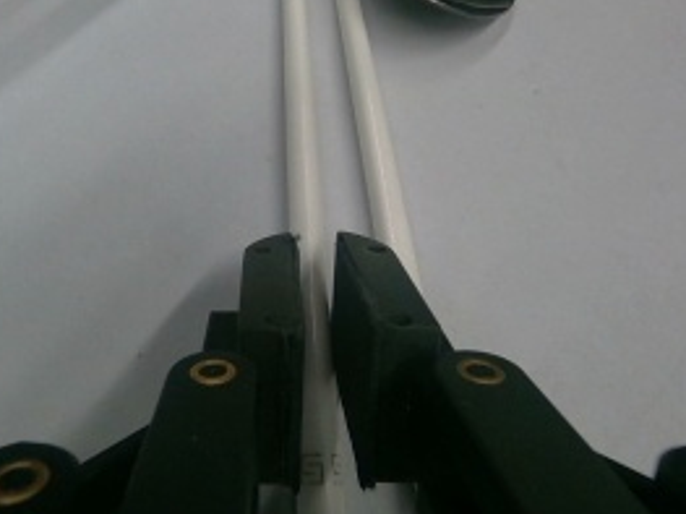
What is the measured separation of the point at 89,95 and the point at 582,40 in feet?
0.426

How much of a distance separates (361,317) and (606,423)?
0.064 m

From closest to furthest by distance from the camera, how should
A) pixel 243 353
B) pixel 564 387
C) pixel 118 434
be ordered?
pixel 243 353 < pixel 118 434 < pixel 564 387

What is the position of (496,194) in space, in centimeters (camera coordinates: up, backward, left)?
(1.4, -13.4, -3.4)

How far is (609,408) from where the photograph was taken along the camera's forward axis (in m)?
0.118

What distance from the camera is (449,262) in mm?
124

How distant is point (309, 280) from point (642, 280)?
0.078 metres

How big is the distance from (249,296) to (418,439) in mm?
30

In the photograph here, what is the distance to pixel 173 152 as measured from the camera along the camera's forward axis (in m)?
0.121

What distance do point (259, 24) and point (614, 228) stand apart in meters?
0.097

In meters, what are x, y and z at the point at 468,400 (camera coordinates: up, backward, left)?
(-0.016, -0.066, -0.014)

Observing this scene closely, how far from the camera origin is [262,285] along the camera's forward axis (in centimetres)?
8.3

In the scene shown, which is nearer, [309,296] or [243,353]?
[243,353]

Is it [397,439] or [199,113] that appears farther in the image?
[199,113]

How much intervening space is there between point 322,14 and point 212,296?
0.083m

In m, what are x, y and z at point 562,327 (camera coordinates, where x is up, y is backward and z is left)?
(-0.014, -0.123, -0.044)

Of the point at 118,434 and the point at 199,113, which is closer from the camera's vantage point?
the point at 118,434

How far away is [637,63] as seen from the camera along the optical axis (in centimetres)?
16.1

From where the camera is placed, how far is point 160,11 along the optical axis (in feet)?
0.450

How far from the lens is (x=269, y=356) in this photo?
0.074m

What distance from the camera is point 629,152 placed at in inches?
5.81

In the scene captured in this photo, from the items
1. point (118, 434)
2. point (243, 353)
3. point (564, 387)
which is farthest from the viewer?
point (564, 387)

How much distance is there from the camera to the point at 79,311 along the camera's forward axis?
10.3 cm
